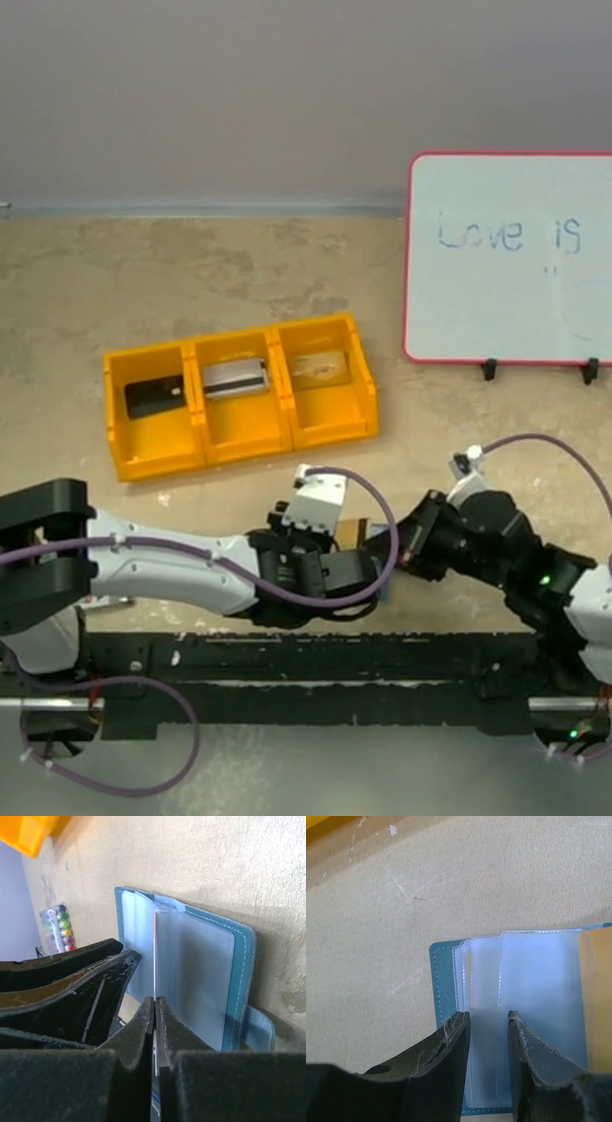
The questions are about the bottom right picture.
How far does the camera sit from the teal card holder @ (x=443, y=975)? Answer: The teal card holder @ (x=443, y=975) sits about 16.4 cm away.
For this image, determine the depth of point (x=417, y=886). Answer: Somewhere near 17.5 cm.
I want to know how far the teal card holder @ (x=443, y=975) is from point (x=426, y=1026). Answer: Around 3.5 cm, point to point.
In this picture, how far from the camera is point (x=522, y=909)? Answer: 15.8 cm or so.
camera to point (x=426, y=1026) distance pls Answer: I'd say 17.4 cm.
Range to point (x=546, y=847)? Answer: Maybe 15.5 cm.
